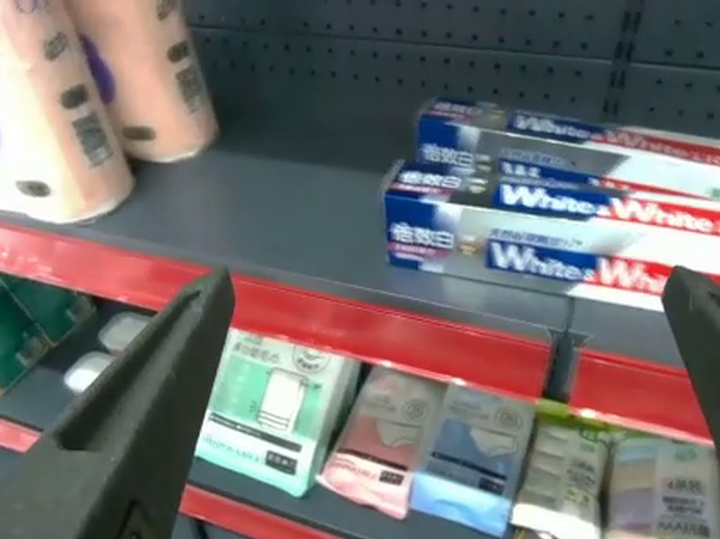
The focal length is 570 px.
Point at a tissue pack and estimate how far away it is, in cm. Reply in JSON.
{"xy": [367, 469], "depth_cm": 69.9}
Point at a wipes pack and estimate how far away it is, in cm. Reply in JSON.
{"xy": [478, 442], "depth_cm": 70.6}
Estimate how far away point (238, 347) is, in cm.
74.8
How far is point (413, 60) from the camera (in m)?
0.556
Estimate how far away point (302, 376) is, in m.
0.721
